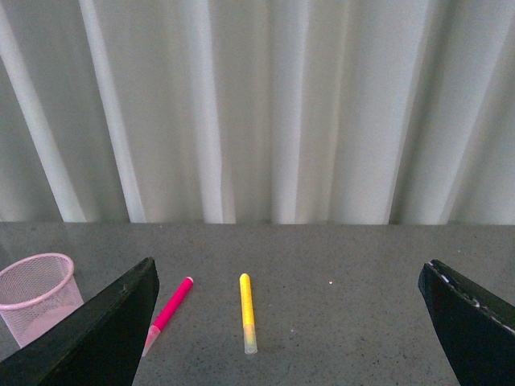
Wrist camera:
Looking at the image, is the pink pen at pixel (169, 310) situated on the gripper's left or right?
Left.
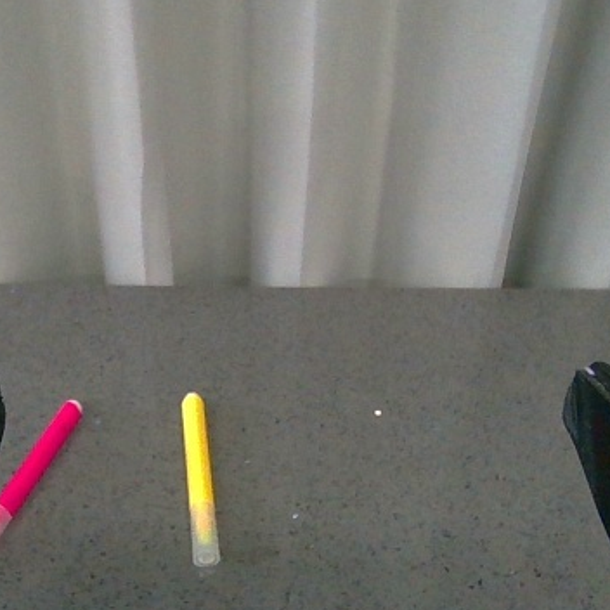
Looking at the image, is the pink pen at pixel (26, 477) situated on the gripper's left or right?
Left.
